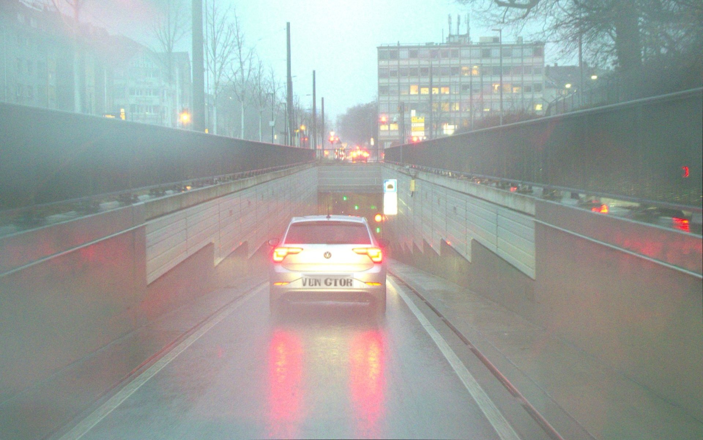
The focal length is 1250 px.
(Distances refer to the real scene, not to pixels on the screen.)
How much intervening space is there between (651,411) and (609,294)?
2.69 m

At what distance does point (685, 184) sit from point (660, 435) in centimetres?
246

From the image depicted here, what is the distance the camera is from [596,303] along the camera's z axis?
12.3 meters

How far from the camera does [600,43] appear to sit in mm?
49446

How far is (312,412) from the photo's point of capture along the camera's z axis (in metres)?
17.0

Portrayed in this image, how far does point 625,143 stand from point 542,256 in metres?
4.13

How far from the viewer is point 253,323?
16.9 m

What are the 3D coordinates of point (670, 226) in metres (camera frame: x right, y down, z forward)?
(2.66, 0.08, 10.36)

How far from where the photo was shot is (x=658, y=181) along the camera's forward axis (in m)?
10.7

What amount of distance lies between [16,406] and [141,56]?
4618 centimetres

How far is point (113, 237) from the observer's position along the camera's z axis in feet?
42.4

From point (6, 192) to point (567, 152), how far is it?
7.67 metres

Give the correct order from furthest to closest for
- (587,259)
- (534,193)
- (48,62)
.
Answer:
(48,62), (534,193), (587,259)

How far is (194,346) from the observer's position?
1344 cm

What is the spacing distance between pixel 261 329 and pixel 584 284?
5.56 metres

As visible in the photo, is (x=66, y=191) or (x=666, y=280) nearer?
(x=666, y=280)

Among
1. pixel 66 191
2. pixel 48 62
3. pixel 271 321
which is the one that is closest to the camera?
pixel 66 191

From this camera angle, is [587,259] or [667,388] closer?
[667,388]

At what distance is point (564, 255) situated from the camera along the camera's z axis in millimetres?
14065

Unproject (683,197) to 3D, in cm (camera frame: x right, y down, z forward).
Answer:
(261, -14, 979)

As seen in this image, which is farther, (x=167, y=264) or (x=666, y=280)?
(x=167, y=264)

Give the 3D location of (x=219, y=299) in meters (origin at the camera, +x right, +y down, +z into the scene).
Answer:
(-1.76, 1.13, 17.04)

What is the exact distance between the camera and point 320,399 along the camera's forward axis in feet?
55.7
